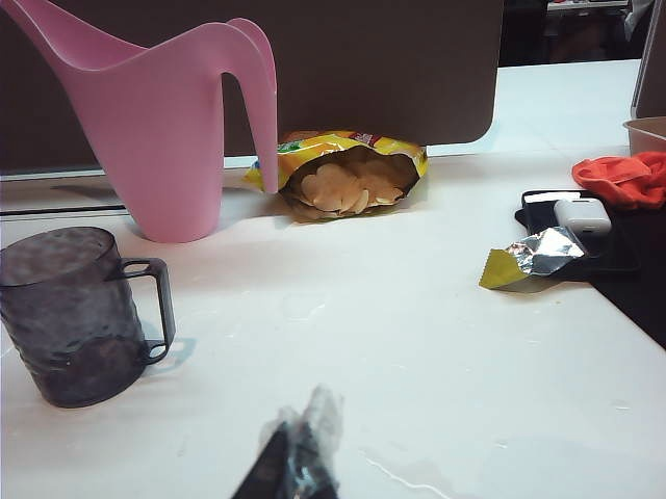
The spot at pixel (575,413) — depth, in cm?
Approximately 28.1 cm.
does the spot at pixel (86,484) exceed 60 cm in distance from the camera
No
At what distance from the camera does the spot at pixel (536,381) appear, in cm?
Estimated at 30.6 cm.
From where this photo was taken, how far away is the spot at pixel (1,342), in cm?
37.8 cm, roughly.
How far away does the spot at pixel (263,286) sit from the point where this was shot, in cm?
42.7 cm from the camera.
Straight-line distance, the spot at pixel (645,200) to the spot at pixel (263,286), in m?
Straight line: 0.396 m.
